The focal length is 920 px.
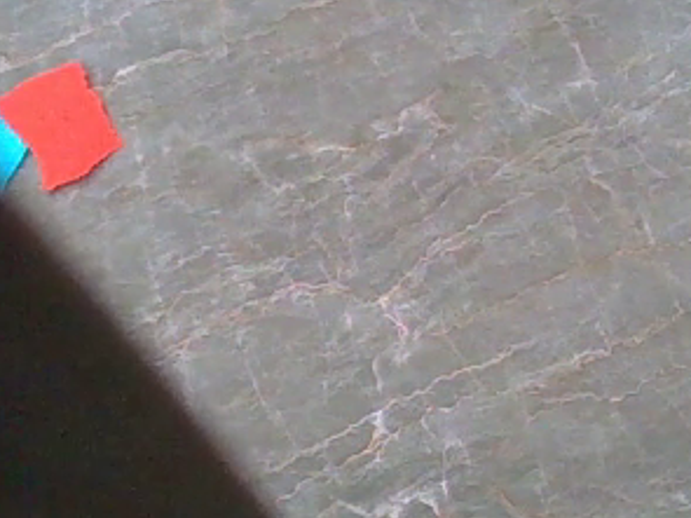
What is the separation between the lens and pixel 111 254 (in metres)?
0.366

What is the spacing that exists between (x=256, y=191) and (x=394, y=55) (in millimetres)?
84

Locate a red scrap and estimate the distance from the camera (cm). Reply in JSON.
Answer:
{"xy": [62, 125], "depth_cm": 41.1}

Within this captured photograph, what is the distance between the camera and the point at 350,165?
362 millimetres

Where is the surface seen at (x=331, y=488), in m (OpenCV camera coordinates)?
(-0.005, 0.074, 0.290)

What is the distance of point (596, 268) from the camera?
0.311 m

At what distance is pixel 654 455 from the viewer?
27.2 centimetres

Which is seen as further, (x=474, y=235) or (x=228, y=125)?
(x=228, y=125)

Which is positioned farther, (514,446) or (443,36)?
(443,36)

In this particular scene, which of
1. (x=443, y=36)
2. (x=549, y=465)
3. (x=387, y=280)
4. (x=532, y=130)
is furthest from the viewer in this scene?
(x=443, y=36)

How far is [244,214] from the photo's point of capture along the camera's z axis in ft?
1.183

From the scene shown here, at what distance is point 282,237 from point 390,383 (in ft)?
0.252

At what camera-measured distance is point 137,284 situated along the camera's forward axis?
35.4 cm

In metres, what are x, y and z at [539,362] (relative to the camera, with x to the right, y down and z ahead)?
(0.063, 0.034, 0.298)

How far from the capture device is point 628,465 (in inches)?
10.72

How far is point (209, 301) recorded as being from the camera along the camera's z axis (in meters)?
0.342

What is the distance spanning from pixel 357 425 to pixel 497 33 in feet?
0.584

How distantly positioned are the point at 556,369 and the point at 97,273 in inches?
7.18
